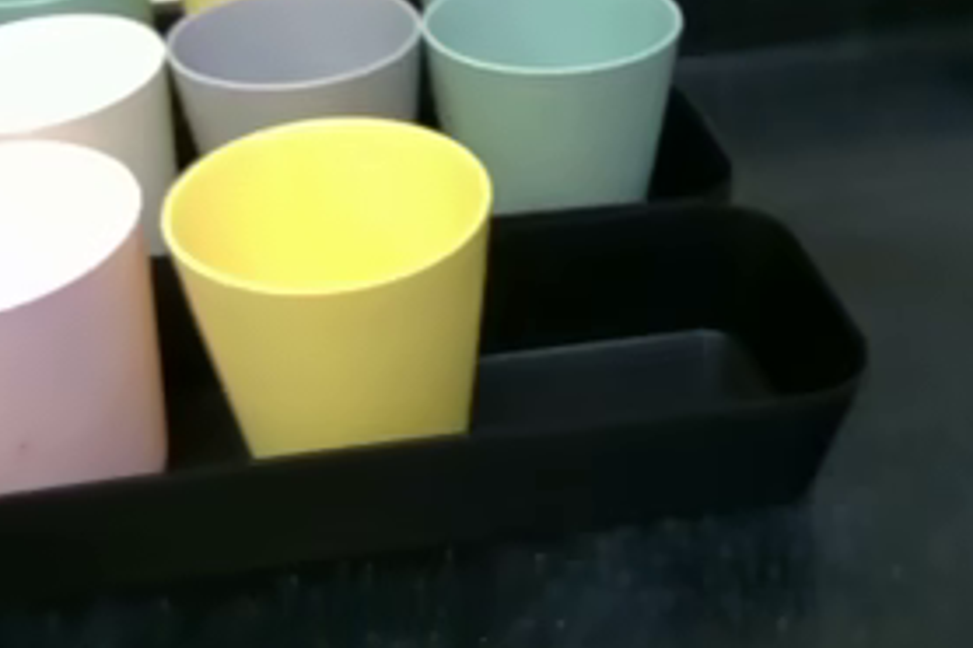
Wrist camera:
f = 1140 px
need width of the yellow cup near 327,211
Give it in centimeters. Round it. 6
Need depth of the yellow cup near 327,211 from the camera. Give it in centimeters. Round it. 29
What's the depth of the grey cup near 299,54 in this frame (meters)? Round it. 0.37
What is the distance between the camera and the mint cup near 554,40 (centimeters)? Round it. 36
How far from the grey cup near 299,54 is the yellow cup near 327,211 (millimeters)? 97
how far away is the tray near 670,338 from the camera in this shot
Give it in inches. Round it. 14
